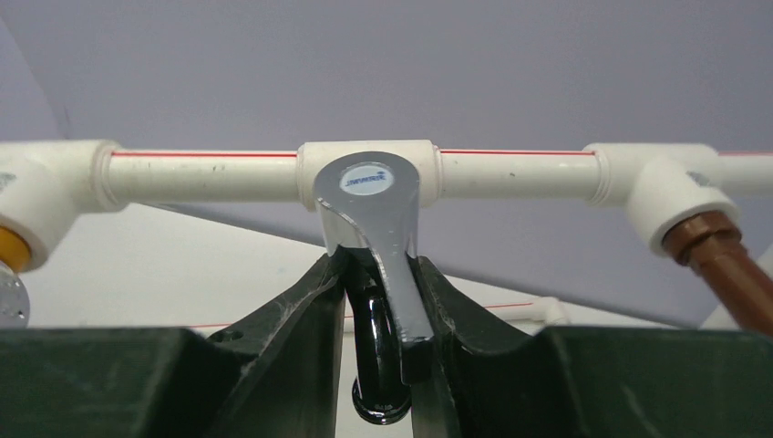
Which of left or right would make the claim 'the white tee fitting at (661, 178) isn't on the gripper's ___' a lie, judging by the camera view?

right

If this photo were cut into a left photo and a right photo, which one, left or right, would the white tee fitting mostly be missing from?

left

